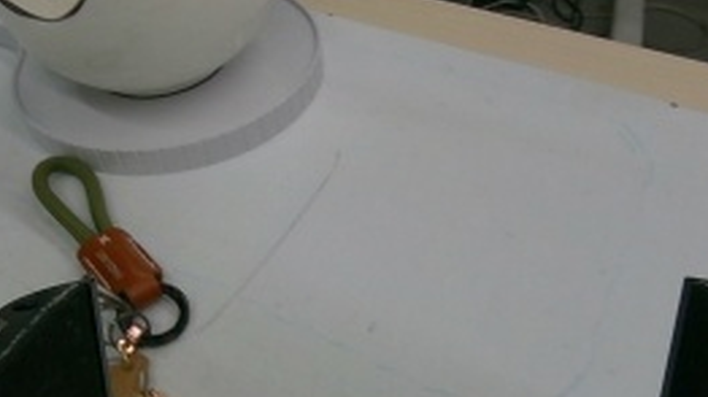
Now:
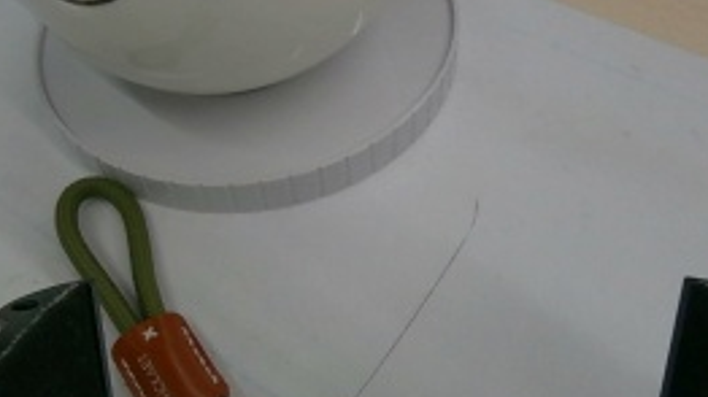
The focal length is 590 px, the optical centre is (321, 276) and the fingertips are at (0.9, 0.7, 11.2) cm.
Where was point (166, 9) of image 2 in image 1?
[109, 23]
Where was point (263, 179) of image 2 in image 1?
[183, 143]
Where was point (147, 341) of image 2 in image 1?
[102, 243]
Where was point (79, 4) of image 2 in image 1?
[49, 21]
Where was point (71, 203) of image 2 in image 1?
[43, 173]
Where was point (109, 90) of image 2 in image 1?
[68, 100]
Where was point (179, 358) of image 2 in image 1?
[126, 253]
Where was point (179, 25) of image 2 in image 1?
[117, 31]
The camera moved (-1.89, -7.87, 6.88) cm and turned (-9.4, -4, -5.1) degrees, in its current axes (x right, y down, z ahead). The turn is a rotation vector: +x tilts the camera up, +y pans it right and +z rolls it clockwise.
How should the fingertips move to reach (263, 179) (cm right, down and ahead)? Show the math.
In image 1: (183, 143)
Lens distortion: small
With the camera's turn undone = (183, 143) rotated by (9.4, 4, 5.1) degrees = (237, 28)
Disparity in y = 28 - 179 = -151 px
Pixels from centre = 28 - 276 = -248 px
Depth = (focal length · move down - pixels from centre · move ahead) / disparity = (590 · (-7.87) - (-248) · 6.88) / (-151) = (-4643.3 - (-1706.24)) / (-151) = -2937.06 / (-151) = 19.5 cm
Right of the camera = (x - centre x) · depth / focal length = (263 - 321) · 19.5 / 590 = -1.9 cm
Down from the camera = (y - centre y) · depth / focal length = (179 - 276) · 19.5 / 590 = -3.2 cm
From the fingertips = (right, down, depth) - fingertips = (-1.9, -3.2, 19.5) - (0.9, 0.7, 11.2) = (-2.8, -3.9, 8.3) cm
If I closed now, would that point be between the fingertips? no
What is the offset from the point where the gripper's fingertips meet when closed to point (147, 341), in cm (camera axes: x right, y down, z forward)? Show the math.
In image 1: (102, 243)
Lens distortion: small
With the camera's turn undone = (102, 243) rotated by (9.4, 4, 5.1) degrees = (151, 128)
Disparity in y = 128 - 341 = -213 px
Pixels from centre = 128 - 276 = -148 px
Depth = (focal length · move down - pixels from centre · move ahead) / disparity = (590 · (-7.87) - (-148) · 6.88) / (-213) = (-4643.3 - (-1018.24)) / (-213) = -3625.06 / (-213) = 17.0 cm
Right of the camera = (x - centre x) · depth / focal length = (147 - 321) · 17.0 / 590 = -5.0 cm
Down from the camera = (y - centre y) · depth / focal length = (341 - 276) · 17.0 / 590 = 1.9 cm
From the fingertips = (right, down, depth) - fingertips = (-5.0, 1.9, 17.0) - (0.9, 0.7, 11.2) = (-5.9, 1.2, 5.8) cm
If I closed now, would that point be between the fingertips? no
